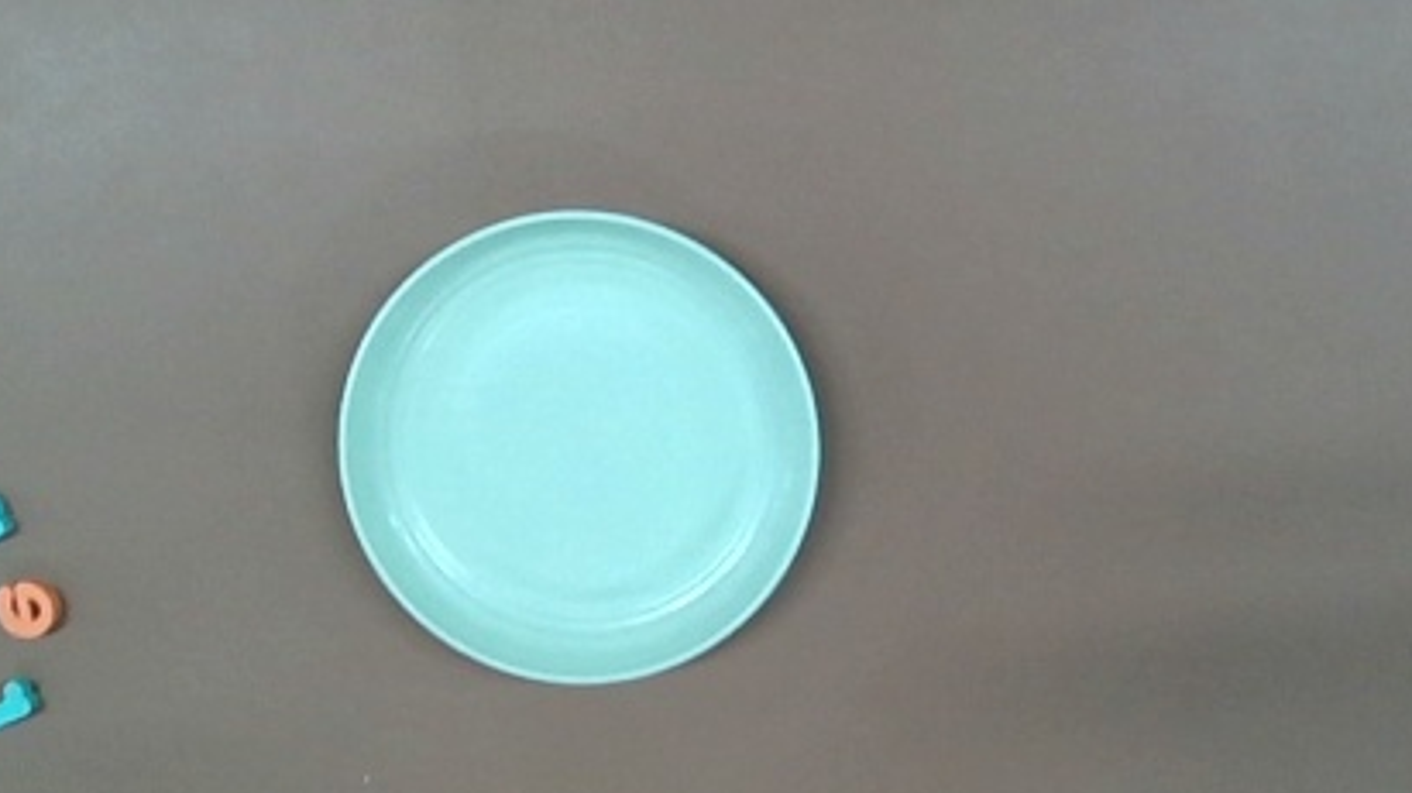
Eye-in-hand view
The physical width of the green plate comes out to 20.1 centimetres.
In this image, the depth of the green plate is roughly 56.9 centimetres.
